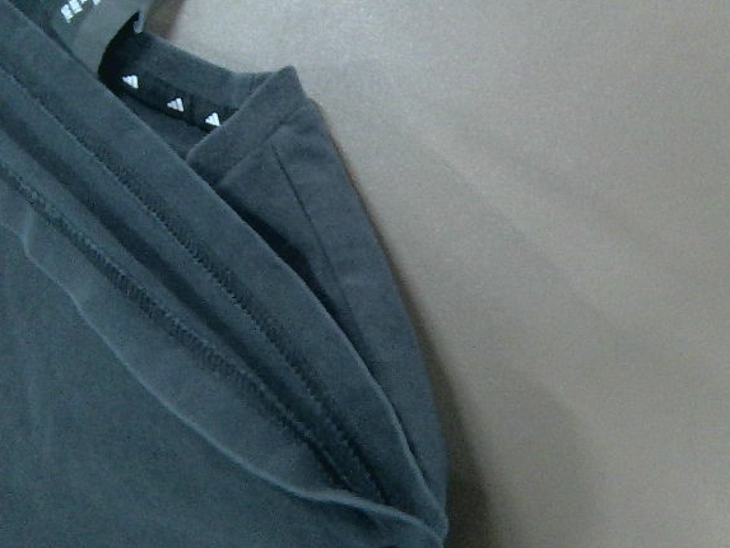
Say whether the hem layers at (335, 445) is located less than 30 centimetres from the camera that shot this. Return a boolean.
True
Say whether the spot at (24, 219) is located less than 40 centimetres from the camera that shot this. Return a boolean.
True
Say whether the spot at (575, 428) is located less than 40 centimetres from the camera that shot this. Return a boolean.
True
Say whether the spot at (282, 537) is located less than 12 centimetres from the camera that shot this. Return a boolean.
False
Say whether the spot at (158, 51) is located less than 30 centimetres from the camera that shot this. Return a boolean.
True
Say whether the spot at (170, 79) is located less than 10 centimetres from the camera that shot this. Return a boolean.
False
